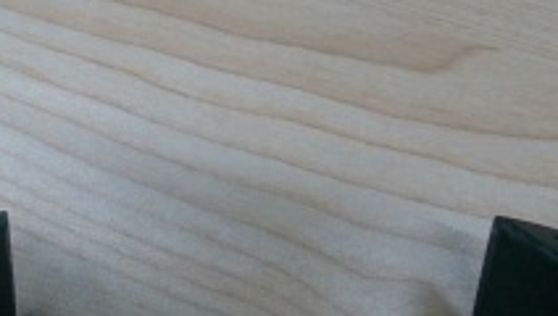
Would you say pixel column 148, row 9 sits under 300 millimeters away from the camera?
yes
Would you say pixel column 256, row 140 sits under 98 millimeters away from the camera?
no
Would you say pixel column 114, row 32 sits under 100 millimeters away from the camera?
no
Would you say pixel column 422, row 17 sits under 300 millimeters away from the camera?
yes
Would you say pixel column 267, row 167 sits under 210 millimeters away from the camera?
yes
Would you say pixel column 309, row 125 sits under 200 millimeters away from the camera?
yes
